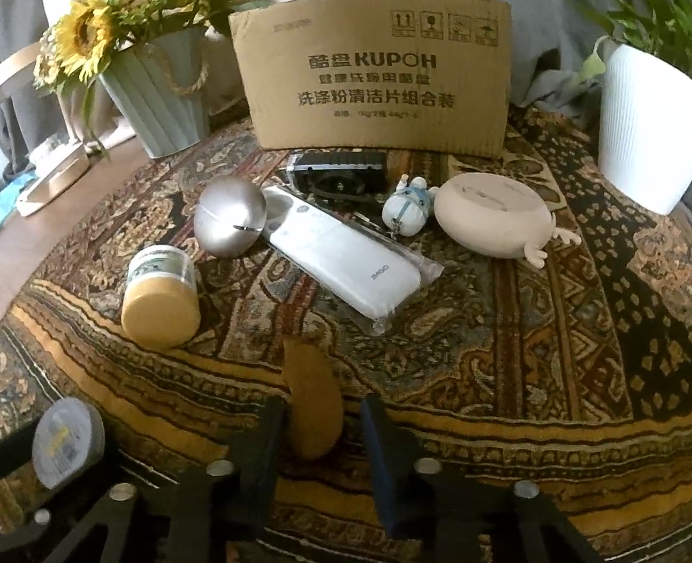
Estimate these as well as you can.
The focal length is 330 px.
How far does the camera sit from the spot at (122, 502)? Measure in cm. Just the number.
5.0
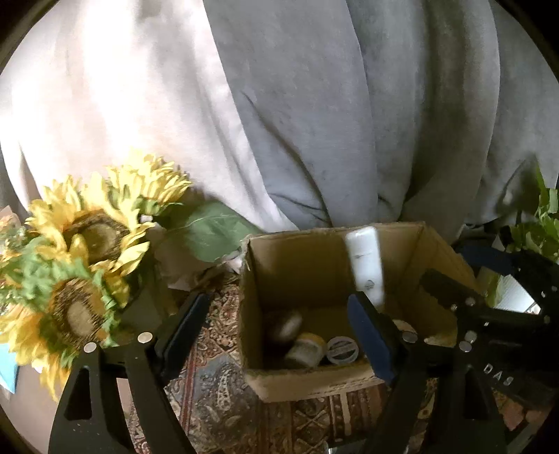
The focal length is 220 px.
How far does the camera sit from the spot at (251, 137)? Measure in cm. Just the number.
26.1
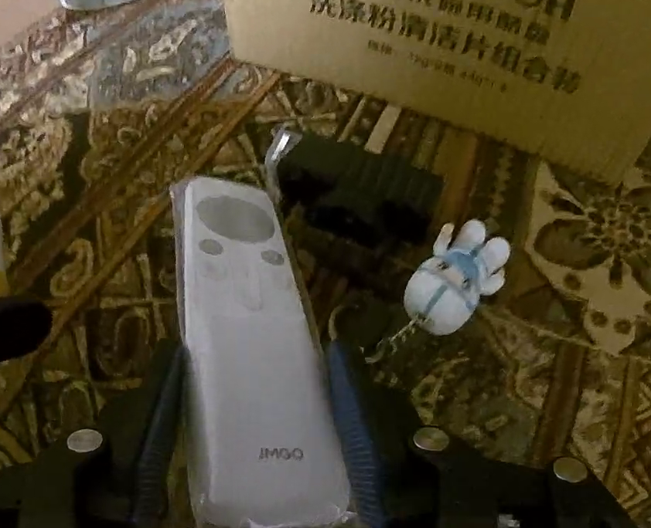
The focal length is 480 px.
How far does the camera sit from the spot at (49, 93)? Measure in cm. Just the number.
23.7
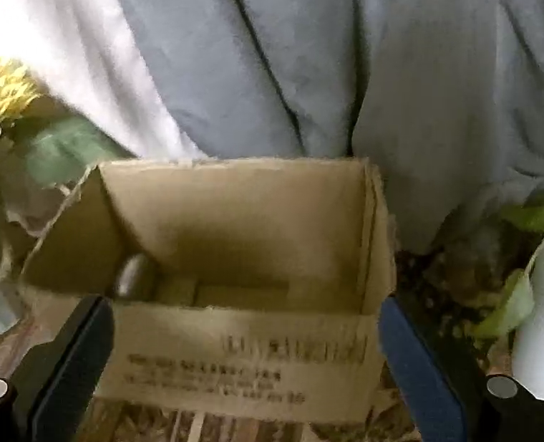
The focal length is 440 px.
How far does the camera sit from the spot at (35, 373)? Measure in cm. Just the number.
8.0
